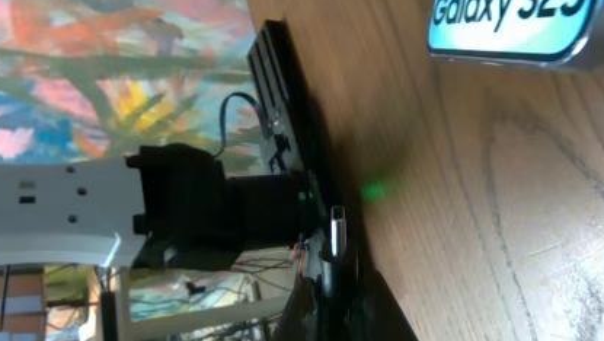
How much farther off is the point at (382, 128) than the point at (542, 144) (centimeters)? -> 11.7 centimeters
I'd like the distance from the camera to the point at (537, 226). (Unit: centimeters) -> 24.6 centimeters
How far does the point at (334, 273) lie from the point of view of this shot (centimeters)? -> 8.6 centimeters
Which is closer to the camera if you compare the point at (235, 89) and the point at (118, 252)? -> The point at (118, 252)
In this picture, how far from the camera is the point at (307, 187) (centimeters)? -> 40.0 centimeters
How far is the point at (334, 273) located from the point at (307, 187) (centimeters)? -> 31.4 centimeters
